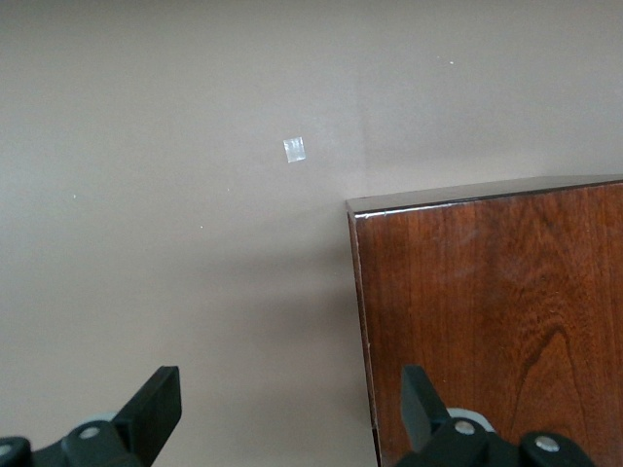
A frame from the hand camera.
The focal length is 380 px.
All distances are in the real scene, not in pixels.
1. Quick check: how far is the spot at <162, 265> from the spot at <592, 422>? Use a full sentence.
The Euclidean distance from the spot at <162, 265> to the spot at <592, 422> measures 51.3 cm.
2. If I'm looking through this camera, how far away is the spot at <592, 422>? Use a full sentence.
The picture puts the spot at <592, 422> at a depth of 32.1 cm.
3. What distance is the spot at <162, 265> from the camera at? Use a full sentence.
From the viewpoint of this photo, the spot at <162, 265> is 53.0 cm away.
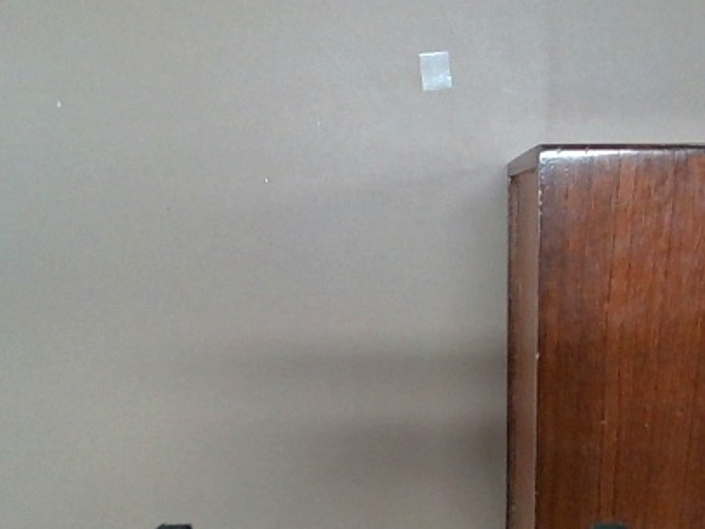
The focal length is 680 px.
4. Quick check: how far is the spot at <499, 255> from the spot at <412, 368>? Use a full sentence.
The Euclidean distance from the spot at <499, 255> to the spot at <412, 368> measures 12.2 cm.
5. If I'm looking through this camera, how far away is the spot at <125, 455>? Use a full sentence.
The picture puts the spot at <125, 455> at a depth of 61.8 cm.
6. What distance is the spot at <641, 420> from the camera at? Use a full sentence.
From the viewpoint of this photo, the spot at <641, 420> is 35.0 cm away.
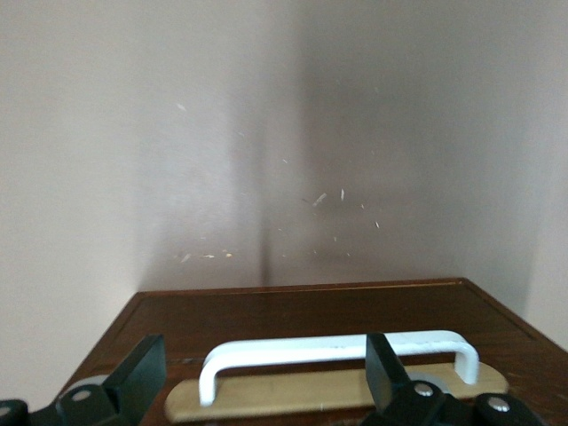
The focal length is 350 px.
7. Quick check: how far is the spot at <462, 52> from the spot at <35, 116>? Use a full sentence.
The Euclidean distance from the spot at <462, 52> to the spot at <35, 116> measures 38.6 cm.
8. If I'm looking through this camera, how far away is the spot at <462, 52>? Use a full sentence.
The picture puts the spot at <462, 52> at a depth of 31.2 cm.
9. What distance is the spot at <313, 164> from the camera at? Use a full sentence.
From the viewpoint of this photo, the spot at <313, 164> is 32.6 cm away.
